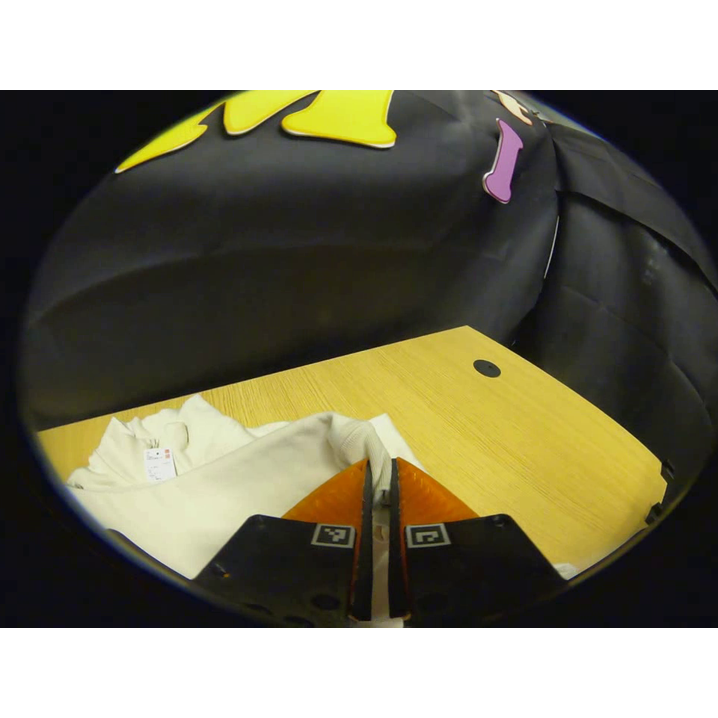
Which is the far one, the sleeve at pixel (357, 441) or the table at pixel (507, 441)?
The table, I'd say.
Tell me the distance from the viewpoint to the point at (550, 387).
That's 12.7 inches.
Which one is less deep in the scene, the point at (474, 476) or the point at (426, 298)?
The nearer one is the point at (474, 476).
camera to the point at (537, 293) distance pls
Approximately 22.0 inches.
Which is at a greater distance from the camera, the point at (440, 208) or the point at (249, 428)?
The point at (440, 208) is the more distant one.
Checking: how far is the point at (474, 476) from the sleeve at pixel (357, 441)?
Looks like 5.2 inches.
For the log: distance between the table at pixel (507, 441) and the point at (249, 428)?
Roughly 11.1 inches in a straight line.
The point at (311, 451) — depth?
Approximately 7.3 inches.
